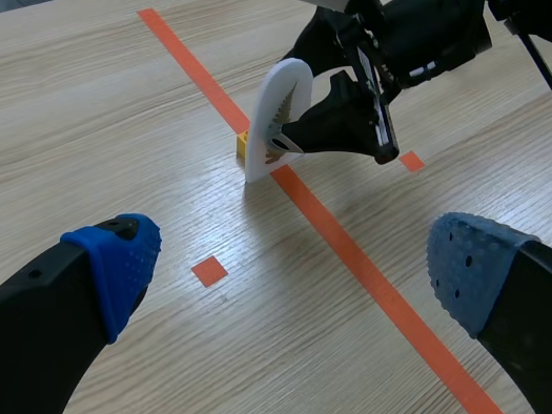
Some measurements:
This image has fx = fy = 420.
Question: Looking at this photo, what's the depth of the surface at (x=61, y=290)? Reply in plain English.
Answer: The camera sees the surface at (x=61, y=290) at a depth of 78 mm.

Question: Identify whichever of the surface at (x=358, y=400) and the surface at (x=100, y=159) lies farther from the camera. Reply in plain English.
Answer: Of the surface at (x=358, y=400) and the surface at (x=100, y=159), the more remote from the camera is the surface at (x=100, y=159).

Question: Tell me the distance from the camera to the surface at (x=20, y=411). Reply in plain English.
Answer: The z-distance from the camera to the surface at (x=20, y=411) is 69 mm.

